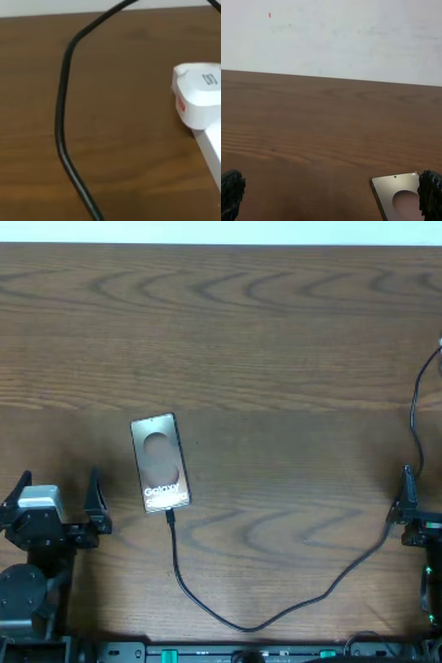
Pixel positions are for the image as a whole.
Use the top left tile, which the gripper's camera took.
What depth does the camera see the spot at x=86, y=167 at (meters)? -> 0.356 meters
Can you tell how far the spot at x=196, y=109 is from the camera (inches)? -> 13.5 inches
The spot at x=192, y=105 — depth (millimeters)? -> 344 millimeters
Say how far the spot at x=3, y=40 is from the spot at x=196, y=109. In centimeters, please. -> 30.5 centimeters
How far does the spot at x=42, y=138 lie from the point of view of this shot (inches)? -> 15.3 inches
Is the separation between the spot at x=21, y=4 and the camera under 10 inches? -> nope
